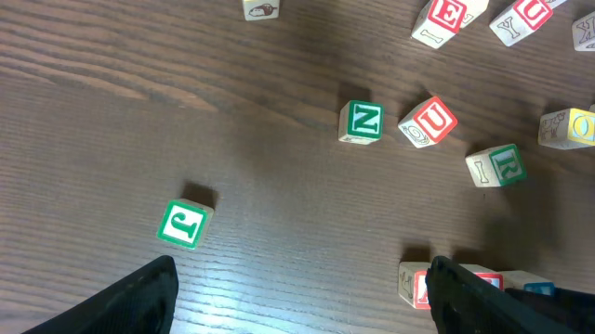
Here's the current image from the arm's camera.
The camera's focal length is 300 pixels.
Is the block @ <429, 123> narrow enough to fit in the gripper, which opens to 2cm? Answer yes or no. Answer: no
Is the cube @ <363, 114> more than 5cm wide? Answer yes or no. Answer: no
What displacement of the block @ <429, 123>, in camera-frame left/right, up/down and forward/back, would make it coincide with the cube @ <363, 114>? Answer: left by 5.6cm; up by 0.6cm; back by 0.6cm
